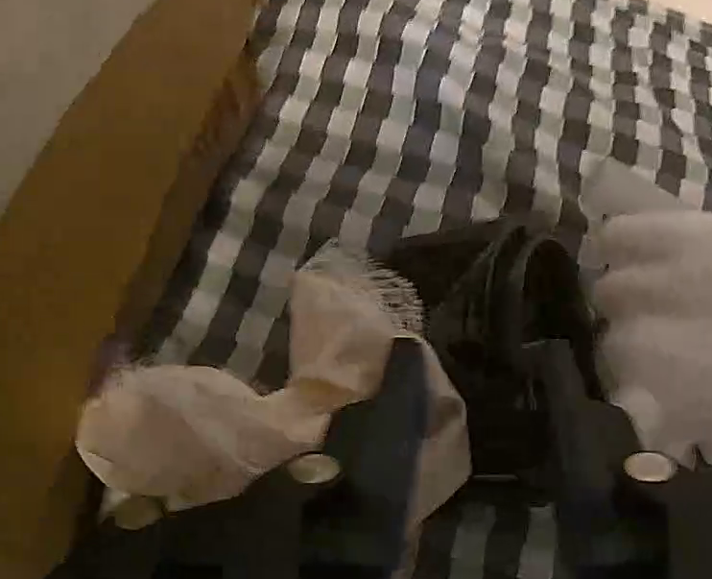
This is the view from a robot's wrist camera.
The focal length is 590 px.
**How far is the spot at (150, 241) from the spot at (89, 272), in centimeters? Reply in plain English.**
Straight-line distance, the spot at (150, 241) to the spot at (89, 272): 2.6 cm.

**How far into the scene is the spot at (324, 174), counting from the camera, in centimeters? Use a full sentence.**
From the viewpoint of this photo, the spot at (324, 174) is 19.3 cm away.

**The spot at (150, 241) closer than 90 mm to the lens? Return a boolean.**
false

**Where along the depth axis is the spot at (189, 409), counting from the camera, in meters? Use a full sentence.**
The distance between the lens and the spot at (189, 409) is 0.112 m.

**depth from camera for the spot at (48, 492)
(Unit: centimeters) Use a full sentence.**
From the lens, the spot at (48, 492) is about 11.4 cm away.

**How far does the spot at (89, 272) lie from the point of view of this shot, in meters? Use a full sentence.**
Relative to the camera, the spot at (89, 272) sits at a depth of 0.116 m.

